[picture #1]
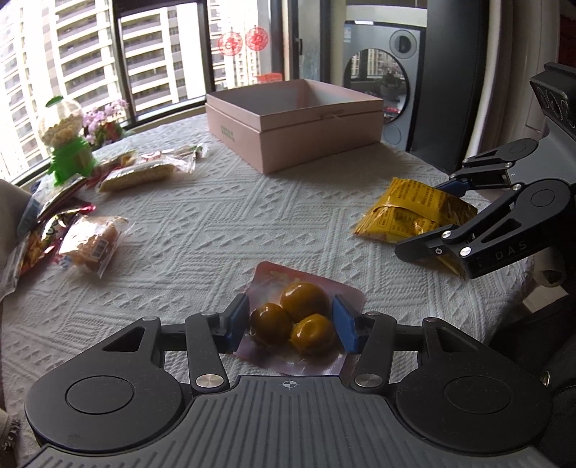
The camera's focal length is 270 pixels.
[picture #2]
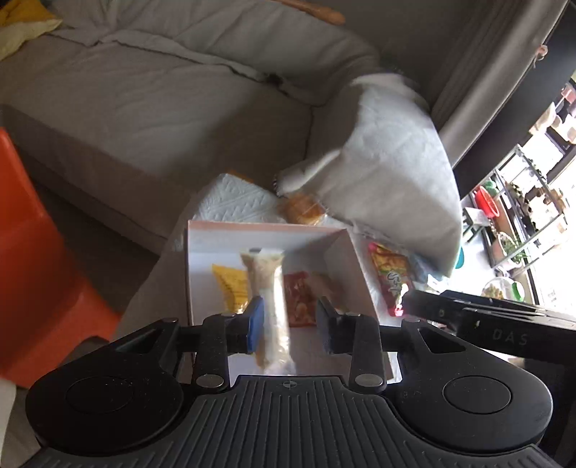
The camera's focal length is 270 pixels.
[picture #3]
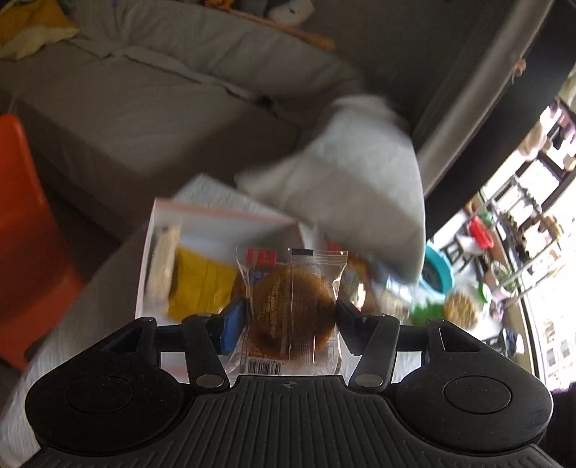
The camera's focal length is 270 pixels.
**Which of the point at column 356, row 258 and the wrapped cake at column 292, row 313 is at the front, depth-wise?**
the wrapped cake at column 292, row 313

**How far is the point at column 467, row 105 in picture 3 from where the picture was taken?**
0.506 metres

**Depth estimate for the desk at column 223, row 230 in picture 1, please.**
0.223 metres

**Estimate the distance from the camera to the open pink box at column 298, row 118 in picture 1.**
0.272 metres

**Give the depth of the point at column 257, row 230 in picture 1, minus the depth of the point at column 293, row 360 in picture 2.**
-0.055 metres

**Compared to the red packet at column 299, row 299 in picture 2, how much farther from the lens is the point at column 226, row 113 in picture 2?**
0.290 metres

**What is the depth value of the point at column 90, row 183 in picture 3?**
0.570 metres

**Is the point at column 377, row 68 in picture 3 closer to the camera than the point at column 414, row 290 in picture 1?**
no

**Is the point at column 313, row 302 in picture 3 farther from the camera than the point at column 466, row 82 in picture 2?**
no

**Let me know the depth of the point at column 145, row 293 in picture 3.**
0.263 metres

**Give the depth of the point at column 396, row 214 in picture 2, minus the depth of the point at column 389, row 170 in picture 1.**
0.100 metres

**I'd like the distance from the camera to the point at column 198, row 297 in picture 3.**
0.281 metres

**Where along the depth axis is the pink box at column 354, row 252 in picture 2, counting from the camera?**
0.315 metres

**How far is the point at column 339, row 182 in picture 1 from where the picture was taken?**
0.278 metres

